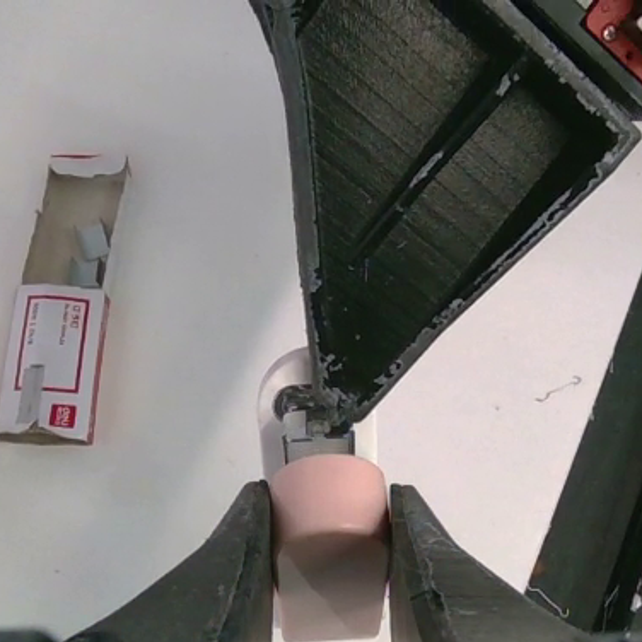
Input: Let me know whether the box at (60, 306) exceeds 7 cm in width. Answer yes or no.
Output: No.
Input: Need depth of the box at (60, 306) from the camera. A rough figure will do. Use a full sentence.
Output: From the lens, the box at (60, 306) is about 31 cm away.
